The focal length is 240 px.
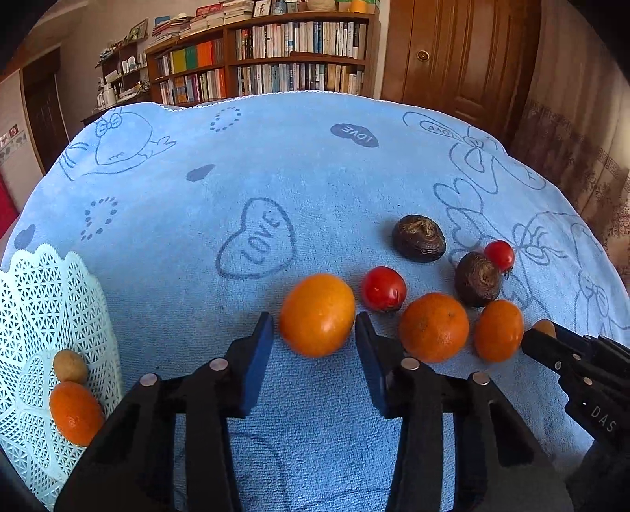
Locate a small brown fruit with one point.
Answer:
(70,366)

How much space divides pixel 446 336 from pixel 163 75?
214.4cm

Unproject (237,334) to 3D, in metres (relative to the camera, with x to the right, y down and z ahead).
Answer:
(-0.041, 0.042, 0.125)

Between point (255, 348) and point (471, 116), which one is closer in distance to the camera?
point (255, 348)

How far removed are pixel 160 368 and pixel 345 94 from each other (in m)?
0.490

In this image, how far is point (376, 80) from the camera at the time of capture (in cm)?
104.9

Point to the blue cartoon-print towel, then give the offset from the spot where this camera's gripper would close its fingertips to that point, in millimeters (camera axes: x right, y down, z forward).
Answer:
(275,166), offset (-38, -130, 105)

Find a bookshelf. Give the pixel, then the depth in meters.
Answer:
(275, 59), 0.947 meters

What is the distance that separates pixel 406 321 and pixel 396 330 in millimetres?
18

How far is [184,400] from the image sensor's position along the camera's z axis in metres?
0.062

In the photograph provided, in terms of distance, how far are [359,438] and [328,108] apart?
42.9cm

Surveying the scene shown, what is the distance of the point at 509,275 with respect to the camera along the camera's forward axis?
160 millimetres

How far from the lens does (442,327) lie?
0.104 meters

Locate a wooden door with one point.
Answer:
(453, 51)

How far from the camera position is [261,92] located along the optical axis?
1.157 metres

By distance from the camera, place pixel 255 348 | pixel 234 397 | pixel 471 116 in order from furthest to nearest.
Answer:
pixel 471 116 → pixel 255 348 → pixel 234 397

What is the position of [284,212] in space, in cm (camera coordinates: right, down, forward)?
(-2.2, -3.7, 19.1)

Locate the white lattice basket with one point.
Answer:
(47, 299)

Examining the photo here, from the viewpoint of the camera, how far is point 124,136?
0.774ft

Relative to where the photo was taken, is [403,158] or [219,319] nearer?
[219,319]

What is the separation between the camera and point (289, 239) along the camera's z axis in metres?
0.174

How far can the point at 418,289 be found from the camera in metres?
0.151
